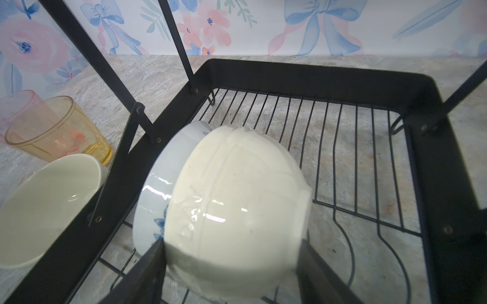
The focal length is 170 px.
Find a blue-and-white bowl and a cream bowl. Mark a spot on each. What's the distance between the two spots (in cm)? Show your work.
Blue-and-white bowl: at (155, 189), depth: about 9.4 cm
Cream bowl: at (237, 189), depth: about 8.3 cm
Difference in the image plane: about 4.4 cm
Depth difference = 9.4 - 8.3 = 1.1 cm
Distance = sqrt(difference in the image plane^2 + depth difference^2) = sqrt(4.4^2 + 1.1^2) = 4.5 cm
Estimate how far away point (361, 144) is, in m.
0.22
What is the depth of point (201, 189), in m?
0.09
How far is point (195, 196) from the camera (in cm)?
8.4
